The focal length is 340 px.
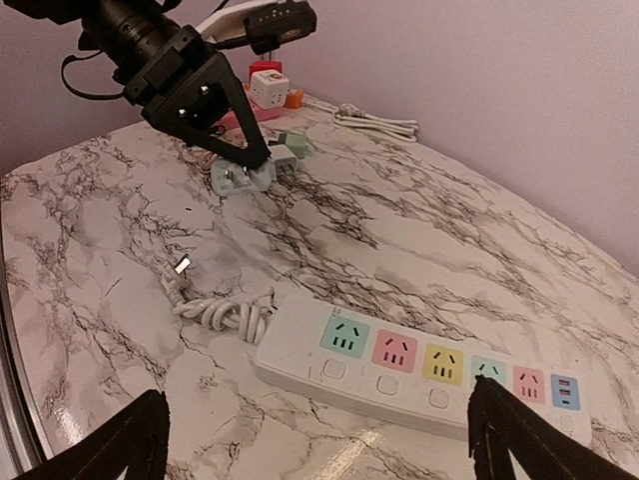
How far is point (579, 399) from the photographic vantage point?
219 millimetres

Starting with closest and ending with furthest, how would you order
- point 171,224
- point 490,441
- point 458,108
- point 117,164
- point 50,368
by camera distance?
point 490,441
point 50,368
point 171,224
point 117,164
point 458,108

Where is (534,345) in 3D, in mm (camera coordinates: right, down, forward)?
(236, 113, 300)

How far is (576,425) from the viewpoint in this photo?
20.0 centimetres

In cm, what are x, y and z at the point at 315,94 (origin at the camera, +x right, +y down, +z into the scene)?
(1.0, -35.4, 80.6)

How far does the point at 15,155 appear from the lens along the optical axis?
0.512 metres

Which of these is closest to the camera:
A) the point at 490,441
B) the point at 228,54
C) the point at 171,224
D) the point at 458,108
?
the point at 490,441

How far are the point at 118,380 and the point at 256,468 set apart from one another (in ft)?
0.441

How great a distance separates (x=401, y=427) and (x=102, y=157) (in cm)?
58.8

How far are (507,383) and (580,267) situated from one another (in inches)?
11.69

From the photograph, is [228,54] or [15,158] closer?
[15,158]

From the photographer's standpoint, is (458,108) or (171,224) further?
(458,108)

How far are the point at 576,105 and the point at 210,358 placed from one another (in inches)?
23.94

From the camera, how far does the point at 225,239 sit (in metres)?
0.383

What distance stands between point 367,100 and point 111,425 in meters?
0.744

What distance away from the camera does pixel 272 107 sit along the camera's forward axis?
0.630 m

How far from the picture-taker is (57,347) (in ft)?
0.821

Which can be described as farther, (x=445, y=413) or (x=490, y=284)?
(x=490, y=284)

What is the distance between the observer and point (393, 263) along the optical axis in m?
0.378

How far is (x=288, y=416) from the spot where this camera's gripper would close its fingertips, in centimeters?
17.0

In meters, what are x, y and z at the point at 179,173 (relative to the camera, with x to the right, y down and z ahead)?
(-0.197, -0.096, 0.483)

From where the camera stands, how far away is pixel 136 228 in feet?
1.258

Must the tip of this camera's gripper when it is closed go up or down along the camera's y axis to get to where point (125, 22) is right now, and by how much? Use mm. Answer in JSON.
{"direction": "up", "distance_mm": 214}

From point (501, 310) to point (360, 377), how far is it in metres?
0.199

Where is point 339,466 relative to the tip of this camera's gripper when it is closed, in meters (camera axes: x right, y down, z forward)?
(0.020, 0.113, 0.118)

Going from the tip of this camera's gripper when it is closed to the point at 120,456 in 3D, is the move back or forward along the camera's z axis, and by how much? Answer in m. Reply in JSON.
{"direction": "back", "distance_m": 0.028}

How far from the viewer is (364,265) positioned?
373mm
